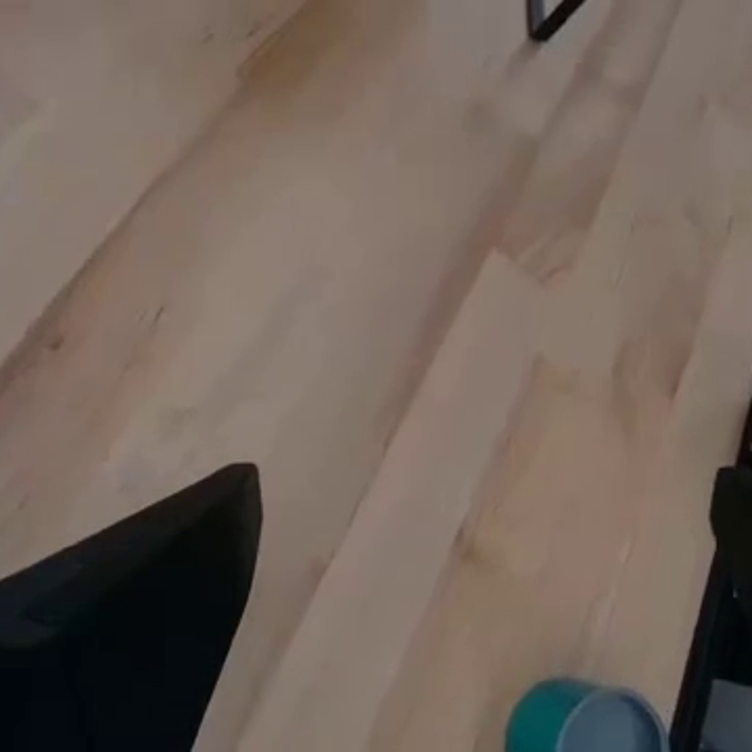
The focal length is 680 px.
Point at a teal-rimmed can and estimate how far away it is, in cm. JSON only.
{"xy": [573, 717], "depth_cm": 27.3}
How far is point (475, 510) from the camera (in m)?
0.306
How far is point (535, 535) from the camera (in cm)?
31.9
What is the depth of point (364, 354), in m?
0.297
